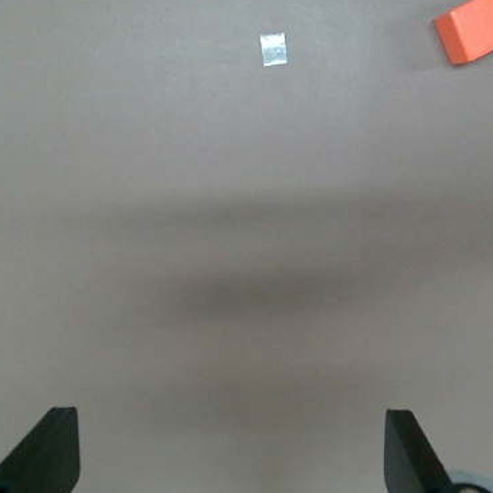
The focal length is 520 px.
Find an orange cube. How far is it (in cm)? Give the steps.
Position in the image: (478, 27)
Endpoints: (464, 3), (489, 52)
Size in the image = √((489 - 464)² + (52 - 3)²) = 55 px
True size ≈ 5.0 cm
Depth = focal length · true size / size in the image = 520 · 5.0 / 55 = 47.3 cm
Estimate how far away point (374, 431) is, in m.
0.619
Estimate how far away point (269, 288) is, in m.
0.578
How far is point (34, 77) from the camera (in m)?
0.523
